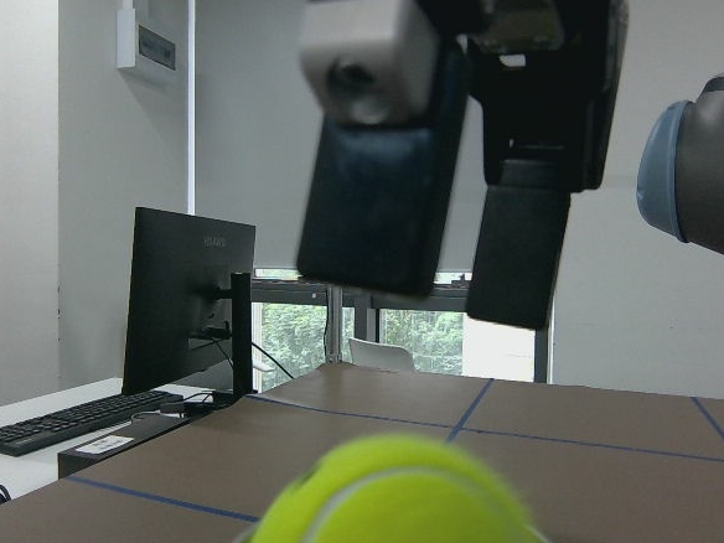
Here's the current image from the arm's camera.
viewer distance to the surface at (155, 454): 2.6 ft
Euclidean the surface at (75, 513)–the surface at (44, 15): 7.1 ft
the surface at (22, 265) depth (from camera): 7.4 ft
